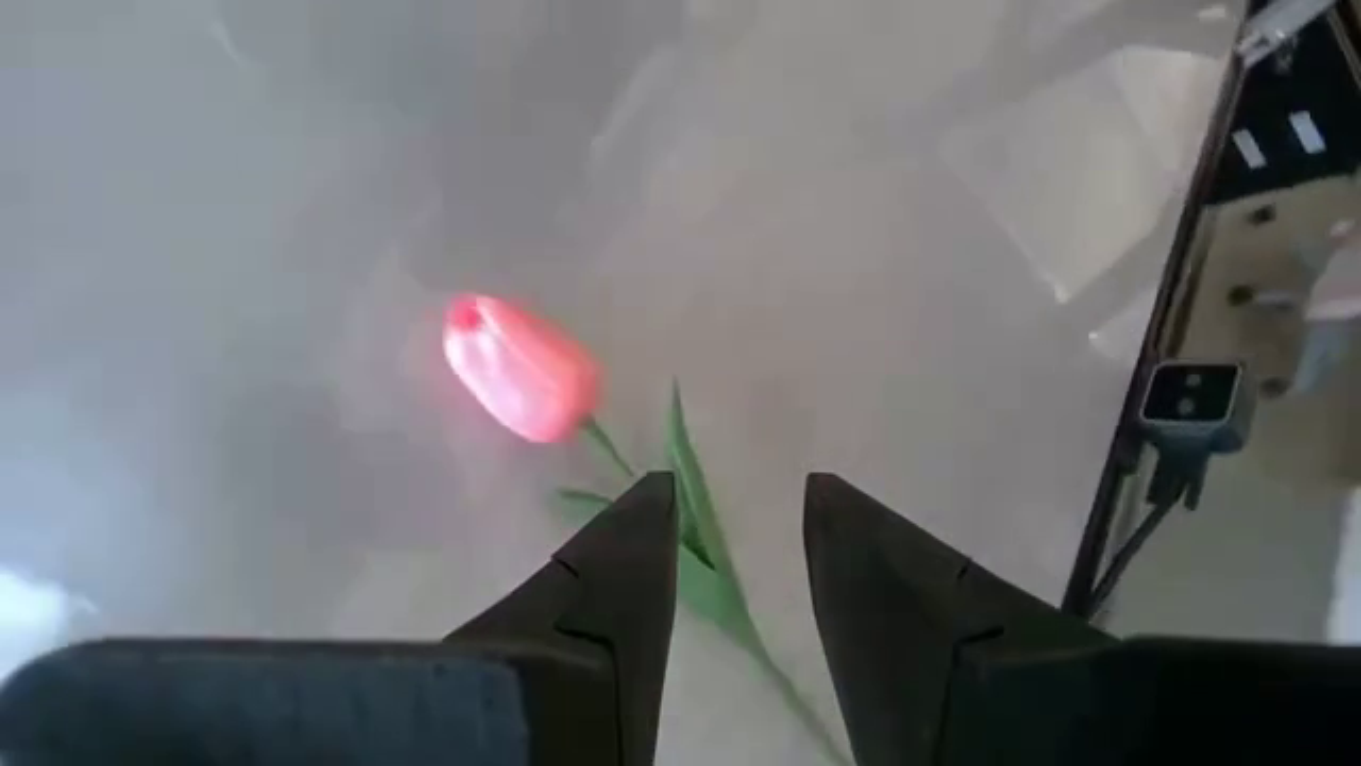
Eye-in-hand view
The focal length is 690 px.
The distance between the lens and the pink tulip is 19.6 cm.
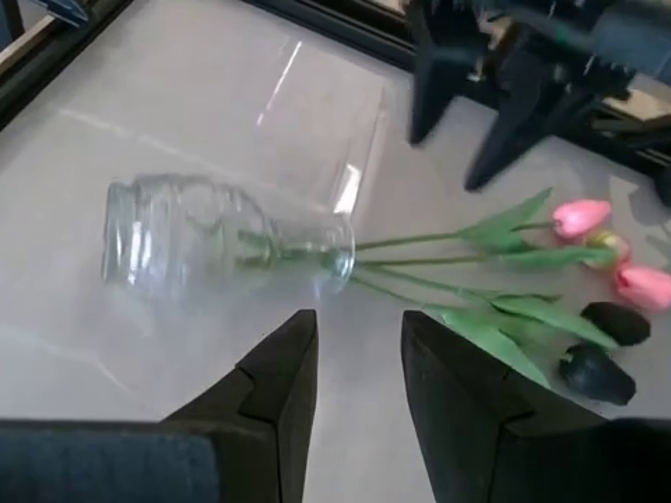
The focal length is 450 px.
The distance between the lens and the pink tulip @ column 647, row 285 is 36.5 cm.
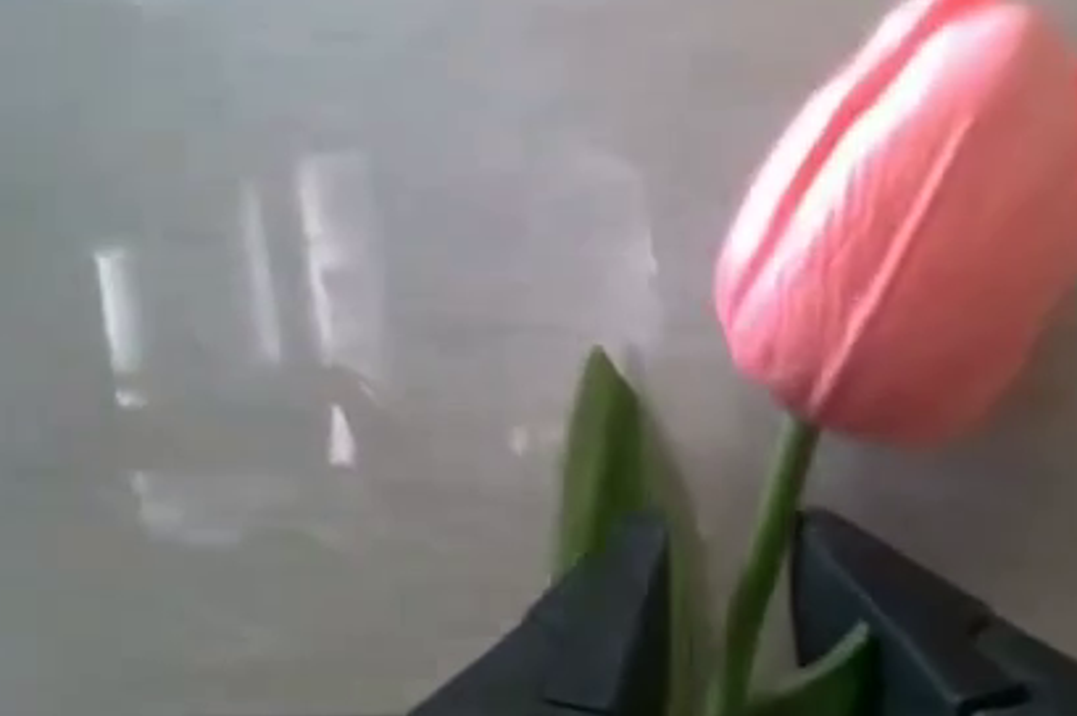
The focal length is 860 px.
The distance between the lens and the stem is 10.0 cm.
